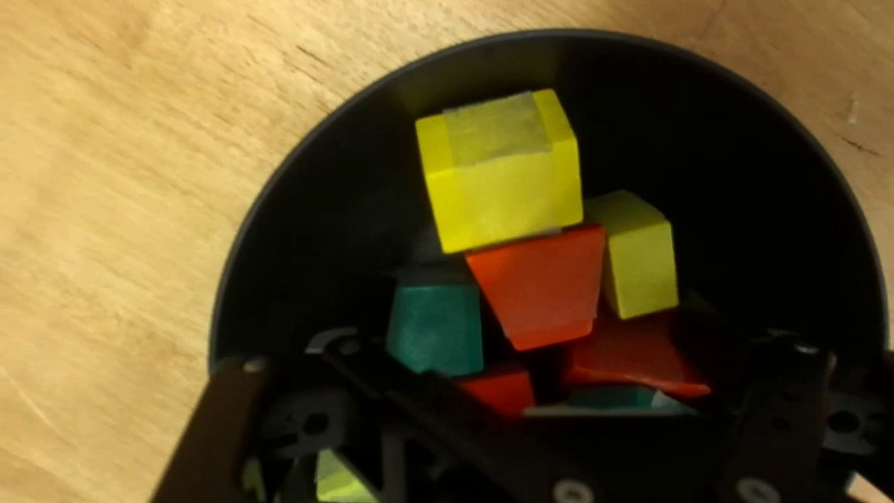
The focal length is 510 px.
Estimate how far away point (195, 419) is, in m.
0.090
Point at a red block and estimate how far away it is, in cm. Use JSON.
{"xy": [542, 290], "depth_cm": 14.7}
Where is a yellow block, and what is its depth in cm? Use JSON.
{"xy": [510, 195], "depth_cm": 13.1}
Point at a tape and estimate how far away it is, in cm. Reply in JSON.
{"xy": [497, 130], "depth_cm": 13.0}
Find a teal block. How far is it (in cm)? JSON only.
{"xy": [436, 327], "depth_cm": 16.0}
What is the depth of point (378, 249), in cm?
17.7
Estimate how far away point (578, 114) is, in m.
0.147
